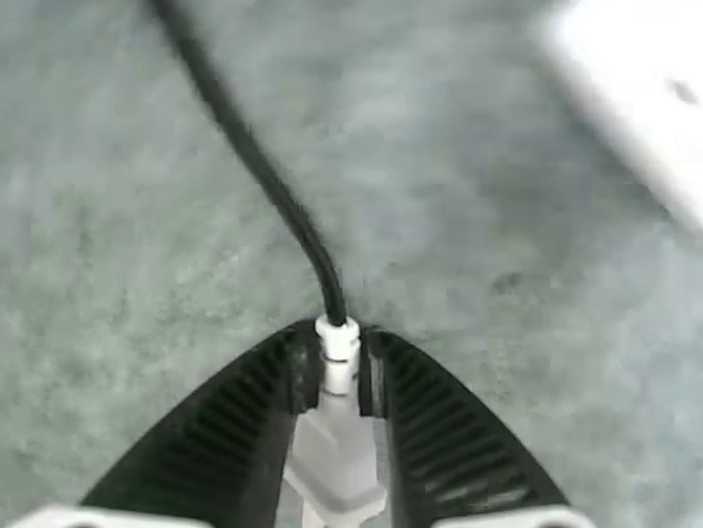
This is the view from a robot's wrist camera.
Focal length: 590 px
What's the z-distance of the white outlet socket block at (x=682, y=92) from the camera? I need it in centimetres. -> About 10.3 cm from the camera.
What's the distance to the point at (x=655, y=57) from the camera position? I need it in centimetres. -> That's 10.0 cm.
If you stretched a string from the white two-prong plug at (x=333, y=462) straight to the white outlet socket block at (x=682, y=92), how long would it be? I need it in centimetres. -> Roughly 10.1 cm.
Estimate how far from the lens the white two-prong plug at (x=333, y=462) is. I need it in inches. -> The camera is 5.2 in from the white two-prong plug at (x=333, y=462).
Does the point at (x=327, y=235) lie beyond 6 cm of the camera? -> Yes
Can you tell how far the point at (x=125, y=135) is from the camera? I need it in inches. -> 3.9 in, roughly.
